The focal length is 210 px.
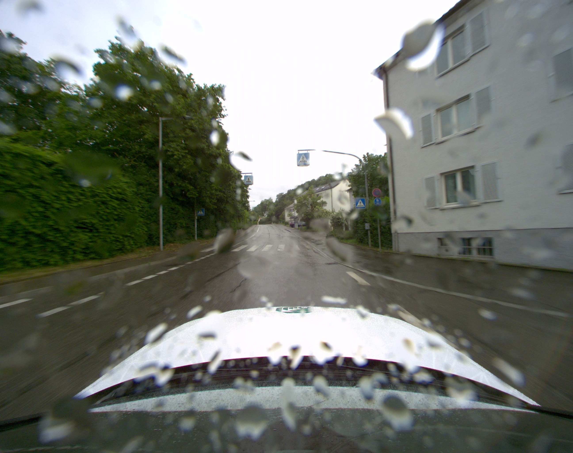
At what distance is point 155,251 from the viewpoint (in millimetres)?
12042

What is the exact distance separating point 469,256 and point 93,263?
1446 cm

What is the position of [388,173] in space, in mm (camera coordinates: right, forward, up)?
(4973, 10879, 2590)

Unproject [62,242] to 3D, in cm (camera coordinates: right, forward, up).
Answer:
(-796, 748, -59)

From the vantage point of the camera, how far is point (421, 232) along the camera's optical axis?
9674mm

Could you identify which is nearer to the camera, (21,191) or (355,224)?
(21,191)

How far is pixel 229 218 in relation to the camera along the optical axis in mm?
26646

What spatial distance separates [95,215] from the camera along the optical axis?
8.68 metres

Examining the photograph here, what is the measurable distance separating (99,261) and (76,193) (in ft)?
8.84

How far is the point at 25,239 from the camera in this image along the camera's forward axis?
21.5 feet

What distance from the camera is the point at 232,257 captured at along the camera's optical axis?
1063cm

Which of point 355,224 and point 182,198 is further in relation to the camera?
point 182,198

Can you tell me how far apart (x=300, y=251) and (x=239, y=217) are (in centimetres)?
2719

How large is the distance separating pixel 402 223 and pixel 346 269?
4.85 meters

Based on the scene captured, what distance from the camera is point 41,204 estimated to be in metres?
6.95

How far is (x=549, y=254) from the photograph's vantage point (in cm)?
654

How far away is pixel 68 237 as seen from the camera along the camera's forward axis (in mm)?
7668

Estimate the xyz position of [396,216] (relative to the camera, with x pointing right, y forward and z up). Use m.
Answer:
(5.26, 10.59, 0.42)

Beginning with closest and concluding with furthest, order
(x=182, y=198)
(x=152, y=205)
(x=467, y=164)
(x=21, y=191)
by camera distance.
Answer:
1. (x=21, y=191)
2. (x=467, y=164)
3. (x=152, y=205)
4. (x=182, y=198)

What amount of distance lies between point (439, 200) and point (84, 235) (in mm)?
14107

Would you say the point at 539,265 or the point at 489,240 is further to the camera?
the point at 489,240

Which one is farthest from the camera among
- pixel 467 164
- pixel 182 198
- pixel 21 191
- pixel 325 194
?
pixel 325 194

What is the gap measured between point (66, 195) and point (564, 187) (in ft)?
52.7
